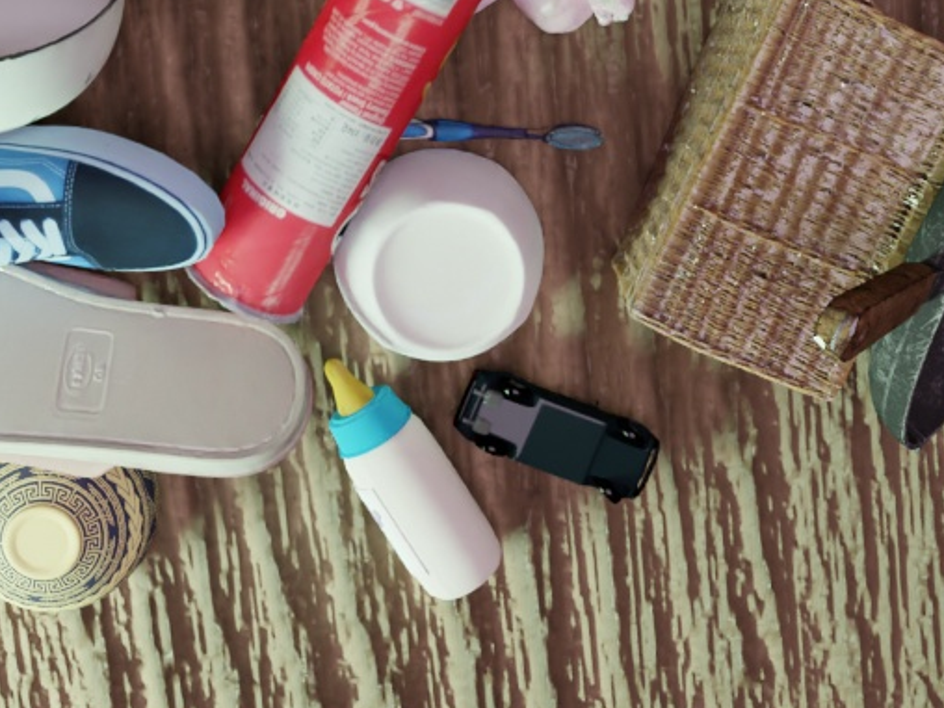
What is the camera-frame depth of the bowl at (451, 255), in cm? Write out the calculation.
Edge pixels: (438, 147), (438, 362)
True span across the line of sight ≈ 11.4 cm
Apparent span = 362 - 147 = 215 px
Focal length ≈ 1710 px
Depth = focal length × true span / apparent span = 1710 × 11.4 / 215 = 90.7 cm
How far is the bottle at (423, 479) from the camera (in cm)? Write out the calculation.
Edge pixels: (326, 359), (476, 590)
True span across the line of sight ≈ 15.0 cm
Apparent span = √((476 - 326)² + (590 - 359)²) = 275 px
Depth = focal length × true span / apparent span = 1710 × 15.0 / 275 = 93.3 cm
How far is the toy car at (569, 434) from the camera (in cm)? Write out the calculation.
Edge pixels: (461, 398), (652, 471)
True span across the line of sight ≈ 11.2 cm
Apparent span = √((652 - 461)² + (471 - 398)²) = 204 px
Depth = focal length × true span / apparent span = 1710 × 11.2 / 204 = 93.9 cm
